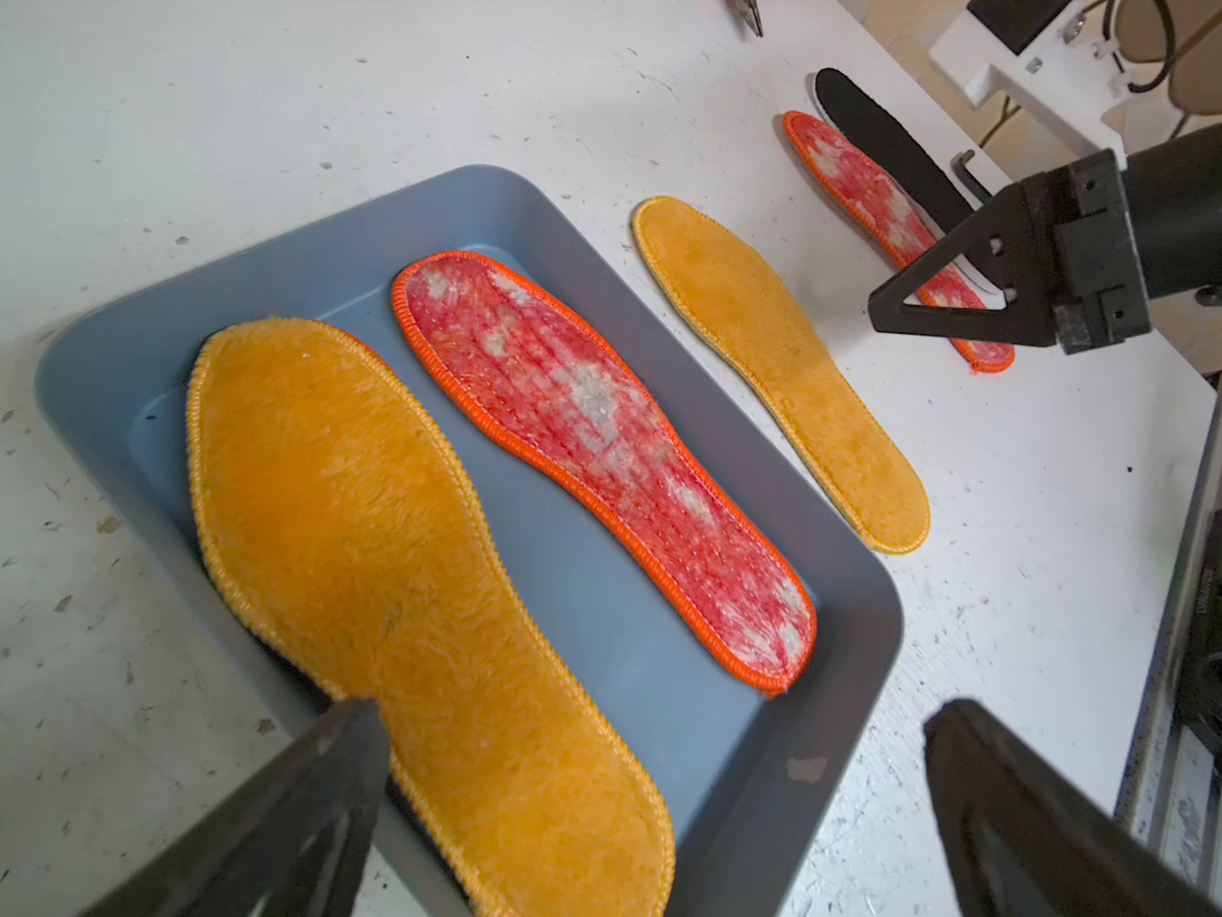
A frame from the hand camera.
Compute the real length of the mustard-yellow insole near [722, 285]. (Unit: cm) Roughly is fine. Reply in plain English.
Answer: Maybe 24 centimeters.
